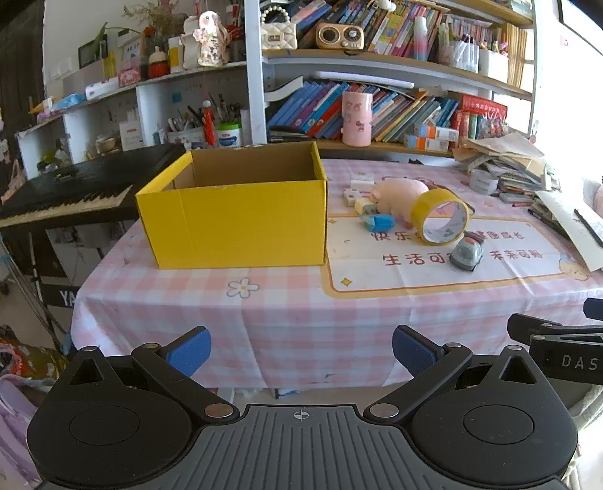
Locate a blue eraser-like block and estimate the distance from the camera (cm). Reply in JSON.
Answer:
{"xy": [378, 222], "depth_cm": 43.1}

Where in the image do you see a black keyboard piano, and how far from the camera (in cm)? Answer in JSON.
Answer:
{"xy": [71, 188], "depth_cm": 65.6}

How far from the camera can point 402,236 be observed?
0.431m

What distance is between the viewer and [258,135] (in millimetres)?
750

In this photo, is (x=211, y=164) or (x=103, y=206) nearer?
(x=211, y=164)

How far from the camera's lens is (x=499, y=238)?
0.430 metres

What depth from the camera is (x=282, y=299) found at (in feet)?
1.053

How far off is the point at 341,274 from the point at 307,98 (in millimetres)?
652

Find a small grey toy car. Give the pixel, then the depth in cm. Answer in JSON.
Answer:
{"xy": [467, 254], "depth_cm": 34.3}

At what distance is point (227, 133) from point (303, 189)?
2.105 ft

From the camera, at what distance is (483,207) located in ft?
1.757

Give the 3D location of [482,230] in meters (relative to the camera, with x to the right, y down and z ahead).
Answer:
(0.340, -0.054, 0.452)

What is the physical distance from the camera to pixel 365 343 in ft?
1.118

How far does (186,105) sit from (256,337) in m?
0.999

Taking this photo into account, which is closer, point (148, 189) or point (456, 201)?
point (148, 189)

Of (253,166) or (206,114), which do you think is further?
(206,114)

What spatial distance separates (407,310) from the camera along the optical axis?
1.019 feet

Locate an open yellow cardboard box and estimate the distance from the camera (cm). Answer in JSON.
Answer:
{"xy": [234, 222], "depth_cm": 32.6}

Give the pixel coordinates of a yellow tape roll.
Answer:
(443, 216)

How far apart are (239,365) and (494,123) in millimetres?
1017

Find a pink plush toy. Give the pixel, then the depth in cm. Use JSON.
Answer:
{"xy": [399, 196], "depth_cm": 43.5}

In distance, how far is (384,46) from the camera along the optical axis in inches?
25.41

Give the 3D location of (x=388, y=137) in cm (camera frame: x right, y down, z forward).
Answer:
(27.6, -39.1, 81.6)
